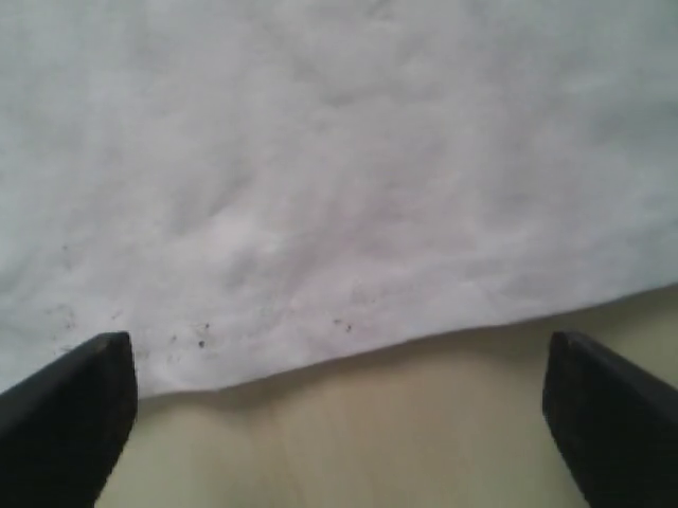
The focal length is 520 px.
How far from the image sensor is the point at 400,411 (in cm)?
15.0

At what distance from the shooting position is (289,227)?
14.5cm

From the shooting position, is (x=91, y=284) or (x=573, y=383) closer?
(x=573, y=383)

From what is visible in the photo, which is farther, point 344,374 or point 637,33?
point 344,374

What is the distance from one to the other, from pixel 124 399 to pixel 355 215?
2.82 inches

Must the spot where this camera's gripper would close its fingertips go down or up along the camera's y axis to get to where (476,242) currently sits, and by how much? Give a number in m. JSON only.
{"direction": "up", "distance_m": 0.029}

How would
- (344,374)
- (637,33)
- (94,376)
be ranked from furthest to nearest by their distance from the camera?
(344,374) → (637,33) → (94,376)

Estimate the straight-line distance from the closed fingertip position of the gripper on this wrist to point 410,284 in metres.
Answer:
0.035

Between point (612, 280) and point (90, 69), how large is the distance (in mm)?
152

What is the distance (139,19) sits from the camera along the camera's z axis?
0.474ft

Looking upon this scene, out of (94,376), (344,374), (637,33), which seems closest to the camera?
(94,376)

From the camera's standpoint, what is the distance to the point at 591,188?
0.442 feet

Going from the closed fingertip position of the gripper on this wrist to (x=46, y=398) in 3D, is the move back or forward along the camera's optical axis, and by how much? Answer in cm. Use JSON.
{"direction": "back", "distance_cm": 3.3}

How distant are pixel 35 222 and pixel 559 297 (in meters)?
0.151

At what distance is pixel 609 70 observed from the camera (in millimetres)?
130

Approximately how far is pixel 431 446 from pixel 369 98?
0.325ft

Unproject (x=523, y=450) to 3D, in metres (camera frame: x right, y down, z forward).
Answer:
(0.052, 0.061, 0.146)

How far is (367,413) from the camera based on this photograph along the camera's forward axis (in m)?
0.151

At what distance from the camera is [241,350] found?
0.152 m

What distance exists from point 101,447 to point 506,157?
0.115 m

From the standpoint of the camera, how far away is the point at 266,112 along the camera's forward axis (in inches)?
5.61

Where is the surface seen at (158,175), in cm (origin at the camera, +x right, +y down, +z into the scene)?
(-5.1, -1.6, 14.9)

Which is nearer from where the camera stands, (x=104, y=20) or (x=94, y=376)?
(x=94, y=376)

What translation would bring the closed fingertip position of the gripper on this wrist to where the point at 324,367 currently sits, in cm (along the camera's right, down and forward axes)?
(-0.5, 0.8, 3.2)

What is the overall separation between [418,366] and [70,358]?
3.48 inches

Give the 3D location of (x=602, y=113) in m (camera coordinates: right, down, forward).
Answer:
(0.066, -0.029, 0.132)

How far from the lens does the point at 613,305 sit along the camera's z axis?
0.137 m
